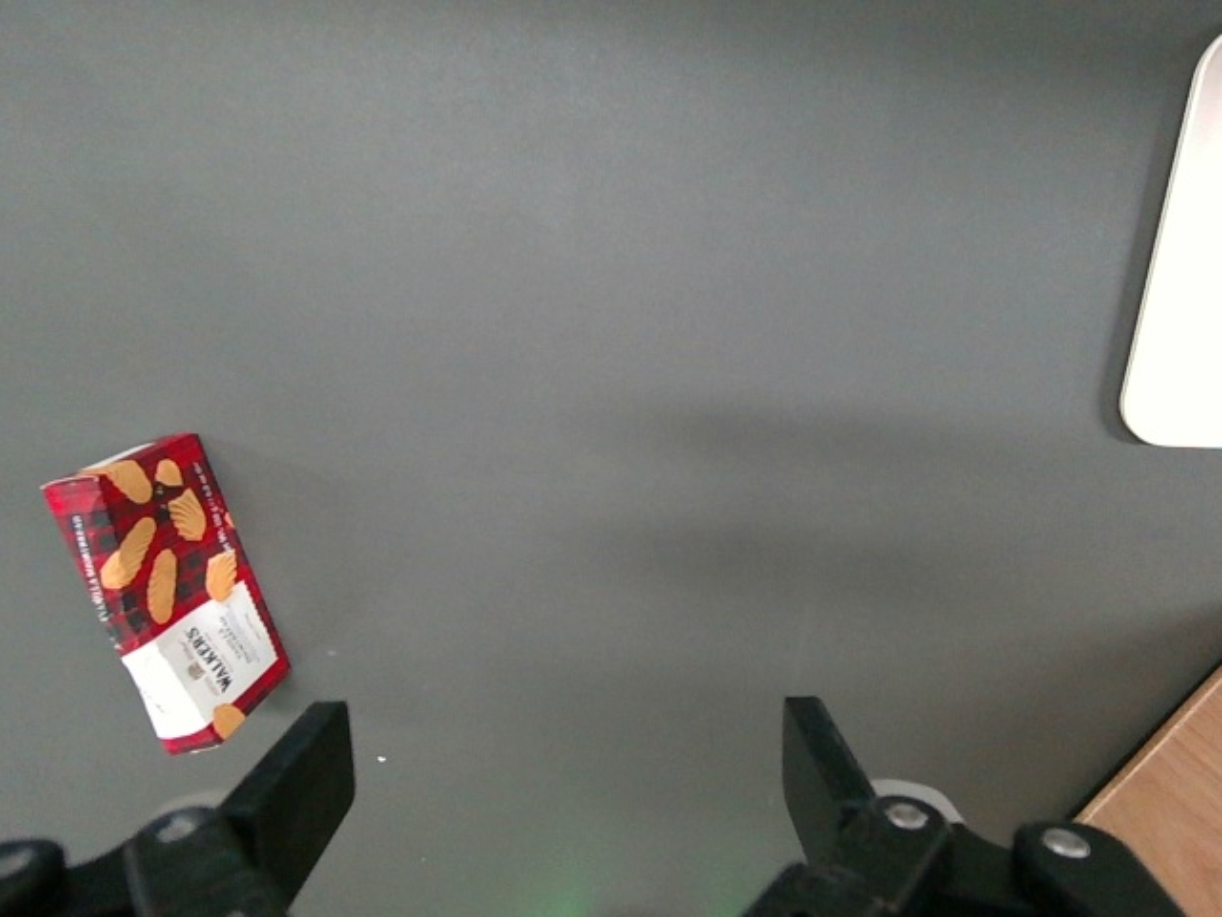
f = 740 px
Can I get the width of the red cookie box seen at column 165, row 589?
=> 11.4 cm
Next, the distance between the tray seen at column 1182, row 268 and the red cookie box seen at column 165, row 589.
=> 72.6 cm
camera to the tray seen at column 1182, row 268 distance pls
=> 48.2 cm
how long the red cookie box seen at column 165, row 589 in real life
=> 21.5 cm
